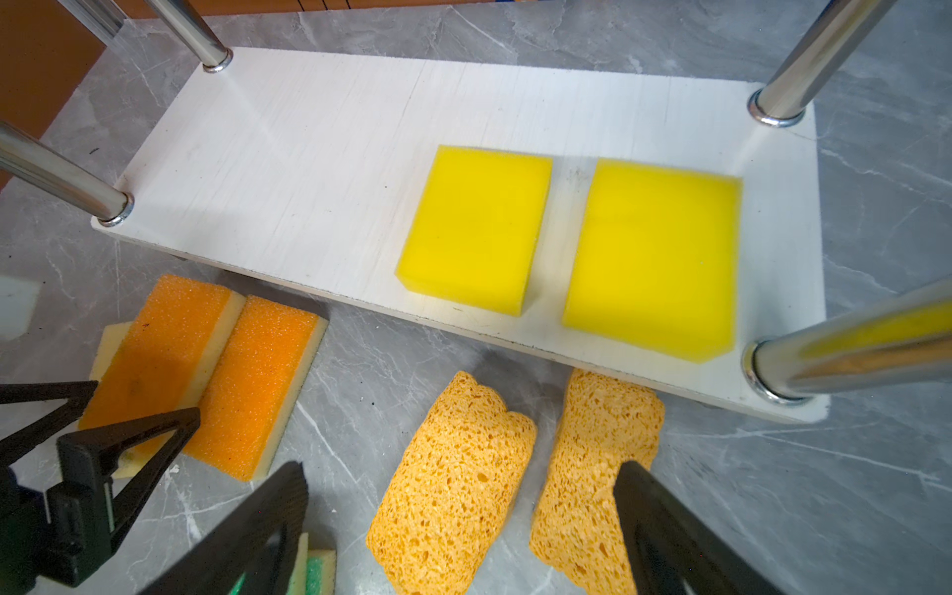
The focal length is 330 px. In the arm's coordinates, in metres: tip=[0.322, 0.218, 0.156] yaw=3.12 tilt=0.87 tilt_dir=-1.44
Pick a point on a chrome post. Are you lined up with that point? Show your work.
Chrome post: pixel (848, 19)
Spot straight below the gripper: (494, 455)
Error right in the picture ≈ 0.184 m
Error up in the picture ≈ 0.181 m
Picture right, in the arm's axes = (cos(yaw), sin(yaw)) = (cos(3.12), sin(3.12)) = (-1.000, 0.022)
Picture up, in the arm's axes = (-sin(yaw), cos(yaw)) = (-0.022, -1.000)
Move = error right × picture right + error up × picture up = 0.184 × (-1.000, 0.022) + 0.181 × (-0.022, -1.000) = (-0.188, -0.177) m
New position = tip + move = (0.322, 0.218) + (-0.188, -0.177) = (0.134, 0.041) m
Length of the move = √((-0.188)² + (-0.177)²) = 0.258 m
Lined up (within 0.02 m)? 0.258 ≥ 0.02, so no
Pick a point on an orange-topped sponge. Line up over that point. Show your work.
Orange-topped sponge: pixel (249, 397)
Spot straight below the gripper: (494, 455)
Error right in the picture ≈ -0.181 m
Error up in the picture ≈ 0.035 m
Picture right, in the arm's axes = (cos(yaw), sin(yaw)) = (cos(3.12), sin(3.12)) = (-1.000, 0.022)
Picture up, in the arm's axes = (-sin(yaw), cos(yaw)) = (-0.022, -1.000)
Move = error right × picture right + error up × picture up = -0.181 × (-1.000, 0.022) + 0.035 × (-0.022, -1.000) = (0.180, -0.039) m
New position = tip + move = (0.322, 0.218) + (0.180, -0.039) = (0.502, 0.179) m
Length of the move = √(0.180² + (-0.039)²) = 0.184 m
Lined up already (within 0.02 m)? 0.184 ≥ 0.02, so no
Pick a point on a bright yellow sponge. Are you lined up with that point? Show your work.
Bright yellow sponge: pixel (652, 290)
Spot straight below the gripper: (494, 455)
Error right in the picture ≈ 0.082 m
Error up in the picture ≈ 0.068 m
Picture right, in the arm's axes = (cos(yaw), sin(yaw)) = (cos(3.12), sin(3.12)) = (-1.000, 0.022)
Picture up, in the arm's axes = (-sin(yaw), cos(yaw)) = (-0.022, -1.000)
Move = error right × picture right + error up × picture up = 0.082 × (-1.000, 0.022) + 0.068 × (-0.022, -1.000) = (-0.083, -0.066) m
New position = tip + move = (0.322, 0.218) + (-0.083, -0.066) = (0.239, 0.152) m
Length of the move = √((-0.083)² + (-0.066)²) = 0.106 m
Lined up (within 0.02 m)? 0.106 ≥ 0.02, so no
